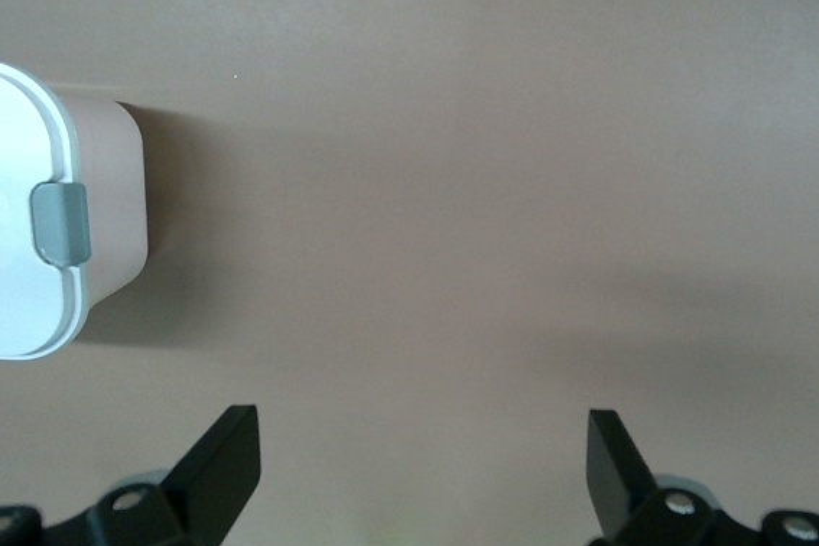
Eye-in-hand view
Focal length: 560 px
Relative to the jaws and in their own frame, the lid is 30.3 cm left, 4.8 cm up and 26.1 cm forward.
